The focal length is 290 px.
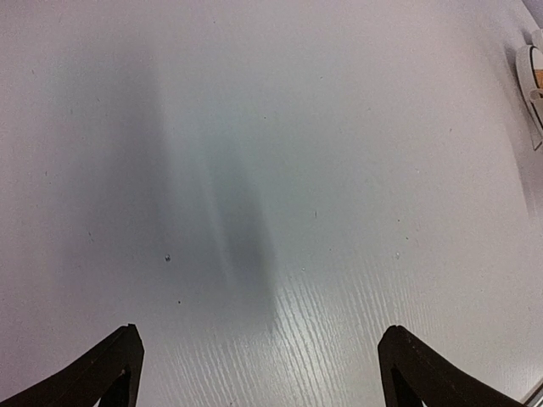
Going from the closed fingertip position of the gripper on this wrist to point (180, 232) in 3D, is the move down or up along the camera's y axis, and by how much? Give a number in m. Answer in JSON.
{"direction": "up", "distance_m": 0.028}

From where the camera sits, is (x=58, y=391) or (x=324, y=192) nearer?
(x=58, y=391)

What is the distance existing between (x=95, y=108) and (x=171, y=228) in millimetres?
118

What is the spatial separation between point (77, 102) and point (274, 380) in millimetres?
267

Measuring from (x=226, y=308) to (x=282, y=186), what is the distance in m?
0.095

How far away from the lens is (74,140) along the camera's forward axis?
0.628 ft

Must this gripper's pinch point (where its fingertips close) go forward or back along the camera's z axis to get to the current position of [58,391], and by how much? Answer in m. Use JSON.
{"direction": "back", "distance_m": 0.046}

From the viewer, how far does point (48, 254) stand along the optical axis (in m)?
0.174

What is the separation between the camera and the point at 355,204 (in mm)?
212

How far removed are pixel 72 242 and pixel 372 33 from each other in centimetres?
32.8

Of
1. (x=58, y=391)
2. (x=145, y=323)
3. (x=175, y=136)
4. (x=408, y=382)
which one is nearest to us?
(x=58, y=391)

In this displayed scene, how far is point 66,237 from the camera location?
0.586 feet

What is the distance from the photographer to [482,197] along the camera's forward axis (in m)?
0.233

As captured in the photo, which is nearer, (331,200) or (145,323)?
(145,323)

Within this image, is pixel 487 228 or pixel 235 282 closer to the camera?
pixel 235 282

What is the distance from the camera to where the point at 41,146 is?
0.611 ft

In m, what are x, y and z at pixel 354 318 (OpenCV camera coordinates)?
(0.068, 0.090, 0.197)

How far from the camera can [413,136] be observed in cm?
23.1

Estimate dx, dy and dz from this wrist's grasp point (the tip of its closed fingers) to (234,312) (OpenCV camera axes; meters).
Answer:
(-0.021, 0.027, 0.094)

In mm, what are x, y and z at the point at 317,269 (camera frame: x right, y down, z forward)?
(38, 51, 200)

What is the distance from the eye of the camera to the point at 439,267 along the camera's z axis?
0.214m

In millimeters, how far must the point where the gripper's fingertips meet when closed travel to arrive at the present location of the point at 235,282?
99

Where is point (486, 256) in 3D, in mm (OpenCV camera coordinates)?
(220, 58, 223)

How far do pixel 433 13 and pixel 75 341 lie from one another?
0.509 metres

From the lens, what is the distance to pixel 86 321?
0.170m

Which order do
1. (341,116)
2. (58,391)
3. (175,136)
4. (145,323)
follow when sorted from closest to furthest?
(58,391)
(145,323)
(175,136)
(341,116)

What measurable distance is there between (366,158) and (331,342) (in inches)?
5.71
